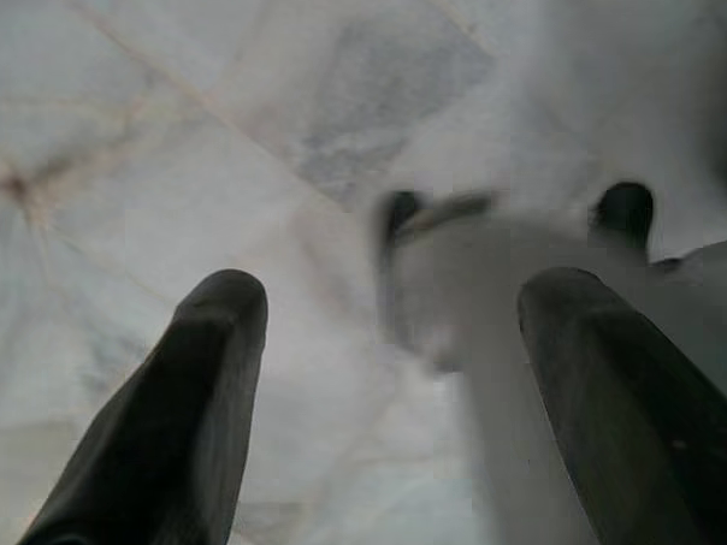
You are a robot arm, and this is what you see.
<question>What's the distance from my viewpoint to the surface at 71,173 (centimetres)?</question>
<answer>56.5cm.</answer>
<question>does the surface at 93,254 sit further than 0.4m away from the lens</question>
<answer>Yes.</answer>
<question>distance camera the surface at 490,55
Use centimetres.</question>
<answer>53.4cm.</answer>
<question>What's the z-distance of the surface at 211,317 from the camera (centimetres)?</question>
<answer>7.6cm.</answer>
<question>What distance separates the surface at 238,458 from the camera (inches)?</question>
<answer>3.1in.</answer>
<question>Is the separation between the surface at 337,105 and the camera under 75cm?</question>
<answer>Yes.</answer>
